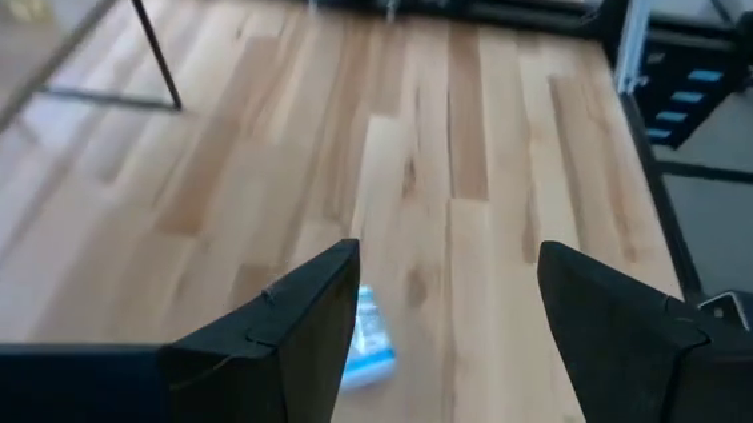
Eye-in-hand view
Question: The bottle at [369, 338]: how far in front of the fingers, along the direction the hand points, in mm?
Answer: That'd be 153 millimetres.

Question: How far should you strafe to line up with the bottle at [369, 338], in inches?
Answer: Looks like 1.8 inches left.

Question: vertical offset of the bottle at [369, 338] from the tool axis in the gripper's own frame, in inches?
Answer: Move the gripper 5.9 inches down.

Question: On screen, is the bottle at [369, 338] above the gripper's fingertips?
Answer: No.

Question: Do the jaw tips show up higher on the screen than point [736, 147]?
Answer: No.

